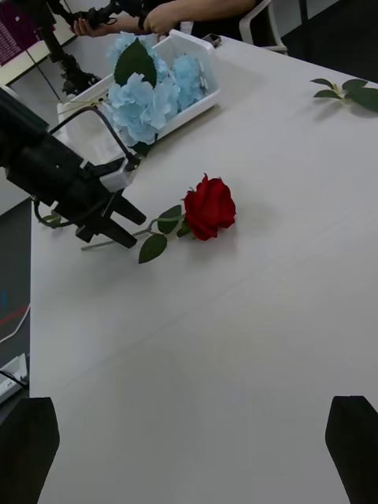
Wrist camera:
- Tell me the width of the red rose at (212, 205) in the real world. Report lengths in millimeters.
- Looks like 72 millimeters.
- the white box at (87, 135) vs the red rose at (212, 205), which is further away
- The white box is further.
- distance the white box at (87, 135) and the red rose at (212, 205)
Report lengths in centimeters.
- The distance is about 57.9 centimeters.
